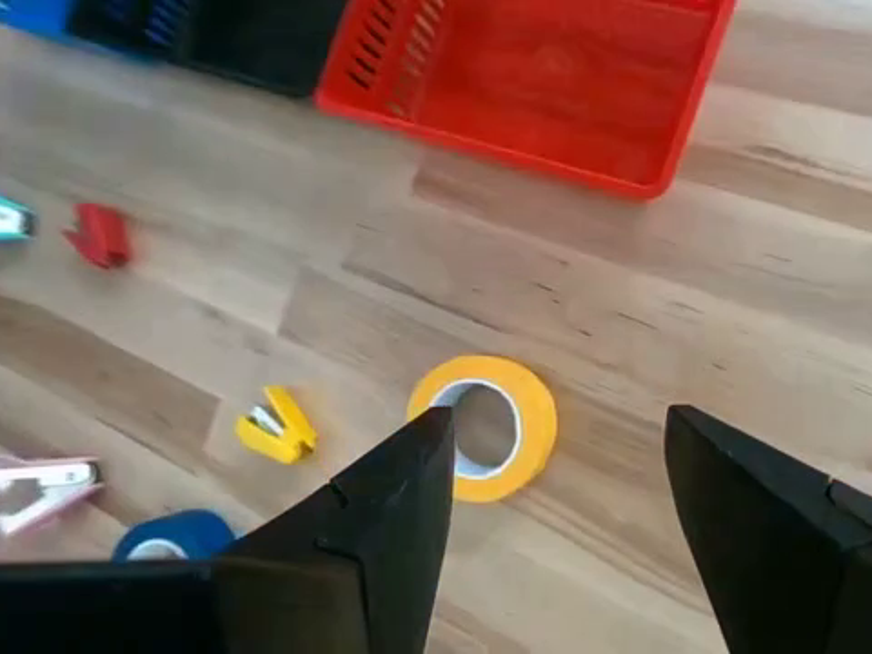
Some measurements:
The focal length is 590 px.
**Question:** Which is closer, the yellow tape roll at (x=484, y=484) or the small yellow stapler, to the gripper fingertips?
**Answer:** Nearer: the yellow tape roll

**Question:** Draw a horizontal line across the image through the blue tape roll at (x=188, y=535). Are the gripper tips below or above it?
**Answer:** The gripper tips appear above the blue tape roll at (x=188, y=535) in the image.

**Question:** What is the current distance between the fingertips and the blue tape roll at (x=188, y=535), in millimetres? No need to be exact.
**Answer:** Something like 261 millimetres.

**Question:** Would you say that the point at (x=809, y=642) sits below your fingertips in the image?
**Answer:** Yes.

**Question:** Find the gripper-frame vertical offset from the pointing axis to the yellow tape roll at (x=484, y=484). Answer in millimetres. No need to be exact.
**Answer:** It's 90 millimetres down.

